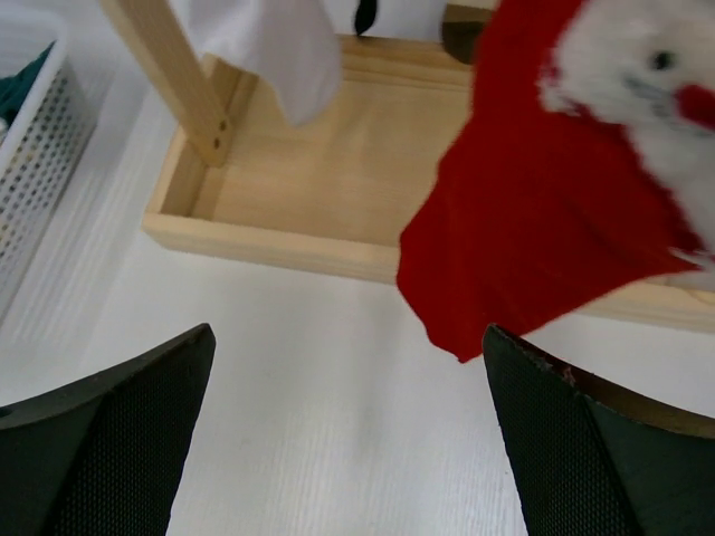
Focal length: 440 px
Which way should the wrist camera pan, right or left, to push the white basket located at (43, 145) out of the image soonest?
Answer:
Right.
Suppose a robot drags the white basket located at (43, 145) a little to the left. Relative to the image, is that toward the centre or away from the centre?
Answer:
Away from the centre.
